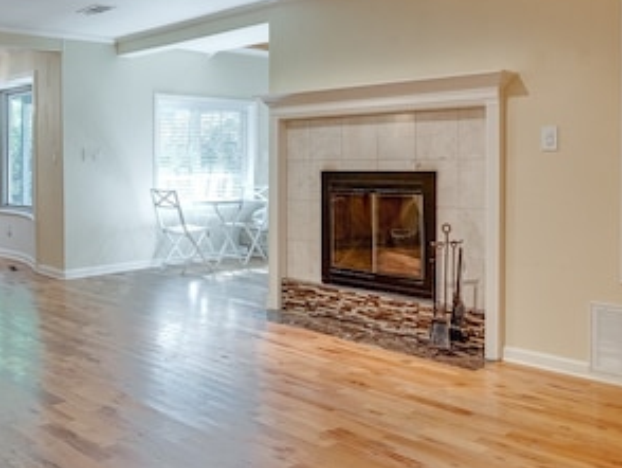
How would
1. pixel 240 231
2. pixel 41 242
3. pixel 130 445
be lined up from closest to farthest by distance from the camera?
pixel 130 445, pixel 41 242, pixel 240 231

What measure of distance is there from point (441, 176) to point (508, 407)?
151 centimetres

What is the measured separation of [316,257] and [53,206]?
3045mm

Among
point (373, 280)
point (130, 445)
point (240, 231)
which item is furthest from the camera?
point (240, 231)

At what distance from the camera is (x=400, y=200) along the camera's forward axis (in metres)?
4.54

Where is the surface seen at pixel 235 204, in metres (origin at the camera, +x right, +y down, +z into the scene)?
(-0.88, -0.36, 7.79)

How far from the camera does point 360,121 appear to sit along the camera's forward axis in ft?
15.4

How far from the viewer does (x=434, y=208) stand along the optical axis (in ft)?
14.3

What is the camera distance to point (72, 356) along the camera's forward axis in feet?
13.0

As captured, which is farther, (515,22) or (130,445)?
(515,22)

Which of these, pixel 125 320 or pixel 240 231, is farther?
pixel 240 231

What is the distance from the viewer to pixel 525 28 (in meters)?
3.90

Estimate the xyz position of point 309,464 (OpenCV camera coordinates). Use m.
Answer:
(-0.02, 0.86, 2.69)

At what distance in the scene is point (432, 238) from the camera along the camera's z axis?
438 cm

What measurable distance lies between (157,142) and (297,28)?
2.76m

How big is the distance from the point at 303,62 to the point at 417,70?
979 millimetres

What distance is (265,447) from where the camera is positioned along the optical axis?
9.27 ft

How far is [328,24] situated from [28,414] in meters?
3.23

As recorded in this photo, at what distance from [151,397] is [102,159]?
3.90 metres

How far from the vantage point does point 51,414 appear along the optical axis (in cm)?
307

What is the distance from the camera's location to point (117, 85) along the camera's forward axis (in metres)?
6.72

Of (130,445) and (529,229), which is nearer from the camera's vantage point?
(130,445)

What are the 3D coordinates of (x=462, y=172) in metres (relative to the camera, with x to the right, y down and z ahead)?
(0.90, -0.39, 4.25)
